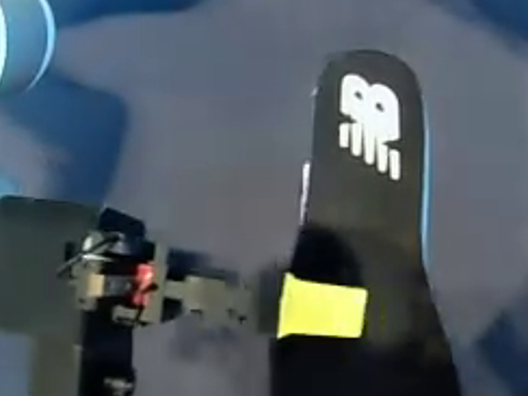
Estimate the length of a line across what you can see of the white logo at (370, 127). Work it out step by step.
Real size ≈ 3.0 cm
Edges: (340, 127), (399, 127)
Size in pixels = 399 - 340 = 59 px
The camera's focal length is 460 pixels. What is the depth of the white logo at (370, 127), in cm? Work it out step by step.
Depth = focal length × real size / size in pixels = 460 × 3.0 / 59 = 23.4 cm
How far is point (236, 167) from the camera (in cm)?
48.5
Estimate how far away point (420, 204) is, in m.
0.212
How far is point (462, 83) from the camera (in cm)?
48.2
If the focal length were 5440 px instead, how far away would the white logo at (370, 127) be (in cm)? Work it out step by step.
Depth = focal length × real size / size in pixels = 5440 × 3.0 / 59 = 276.6 cm
